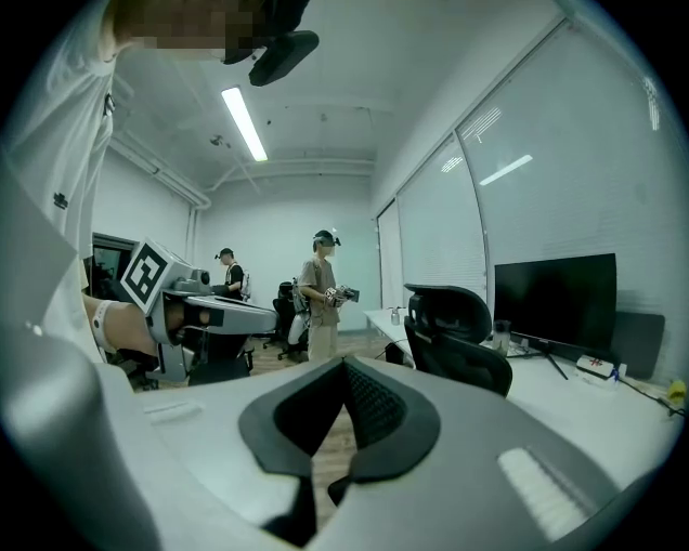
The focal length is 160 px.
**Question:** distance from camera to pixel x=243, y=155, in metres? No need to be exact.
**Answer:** 2.32 metres.

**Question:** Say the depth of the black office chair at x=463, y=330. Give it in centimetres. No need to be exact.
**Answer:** 37 centimetres.

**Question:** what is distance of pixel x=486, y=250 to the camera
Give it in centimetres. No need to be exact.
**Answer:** 92 centimetres.

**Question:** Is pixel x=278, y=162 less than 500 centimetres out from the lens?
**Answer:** Yes.

